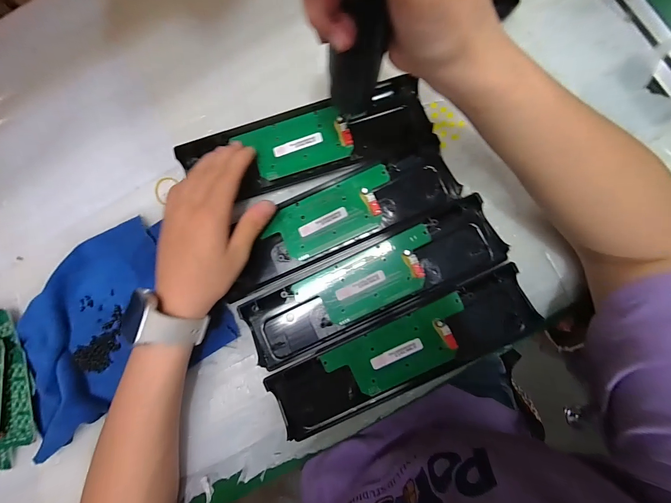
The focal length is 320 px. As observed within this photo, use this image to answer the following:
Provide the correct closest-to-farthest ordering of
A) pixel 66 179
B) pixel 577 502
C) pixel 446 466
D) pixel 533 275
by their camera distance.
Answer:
pixel 577 502
pixel 446 466
pixel 533 275
pixel 66 179

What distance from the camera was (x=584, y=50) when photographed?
1.021 feet

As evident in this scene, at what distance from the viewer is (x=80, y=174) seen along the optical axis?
0.35 m

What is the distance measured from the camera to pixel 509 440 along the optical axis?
0.26 m

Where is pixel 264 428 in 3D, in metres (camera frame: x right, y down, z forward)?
(-0.067, 0.168, 0.306)

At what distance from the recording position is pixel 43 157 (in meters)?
0.35

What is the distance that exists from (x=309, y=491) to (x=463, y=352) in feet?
1.00

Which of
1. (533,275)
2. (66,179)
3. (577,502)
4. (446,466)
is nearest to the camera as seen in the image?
(577,502)

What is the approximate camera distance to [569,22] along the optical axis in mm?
312

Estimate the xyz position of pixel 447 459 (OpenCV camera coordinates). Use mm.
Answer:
(91, 169, 262)

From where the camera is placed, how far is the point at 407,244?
11.90 inches

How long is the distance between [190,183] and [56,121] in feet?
0.69

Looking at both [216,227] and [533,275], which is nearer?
[216,227]

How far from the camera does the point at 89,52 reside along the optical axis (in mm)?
364

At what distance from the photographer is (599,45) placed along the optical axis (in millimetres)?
307

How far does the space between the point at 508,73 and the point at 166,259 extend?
0.27m

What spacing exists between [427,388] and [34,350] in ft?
1.27

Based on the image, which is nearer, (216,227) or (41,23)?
(216,227)

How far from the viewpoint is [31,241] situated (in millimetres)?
347

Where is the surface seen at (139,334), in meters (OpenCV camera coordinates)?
(-0.146, 0.062, 0.240)

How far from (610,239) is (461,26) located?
182 mm

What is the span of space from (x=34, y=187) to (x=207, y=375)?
0.922ft

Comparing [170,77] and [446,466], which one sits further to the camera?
[170,77]
